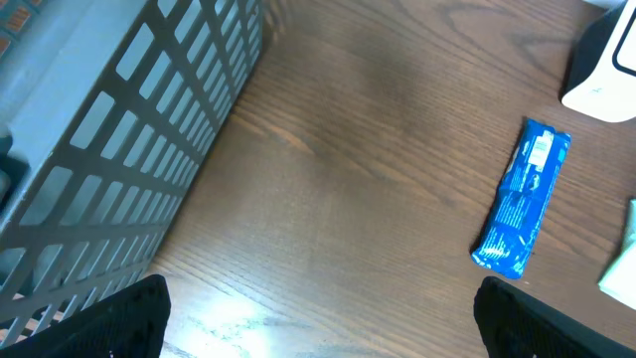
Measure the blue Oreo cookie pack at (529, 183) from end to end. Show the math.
True size ≈ 18.6 cm
Edge pixels: (494, 271), (552, 127)
Size in the image = √((552 − 494)² + (271 − 127)²) = 155 px
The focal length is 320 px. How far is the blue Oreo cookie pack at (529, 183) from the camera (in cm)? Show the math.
Distance from the camera = focal length × true size / size in the image = 320 × 18.6 / 155 = 38.4 cm
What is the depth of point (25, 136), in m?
0.103
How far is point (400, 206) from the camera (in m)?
0.384
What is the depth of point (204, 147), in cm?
31.6
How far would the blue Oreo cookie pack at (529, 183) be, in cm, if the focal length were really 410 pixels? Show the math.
Distance from the camera = focal length × true size / size in the image = 410 × 18.6 / 155 = 49.2 cm
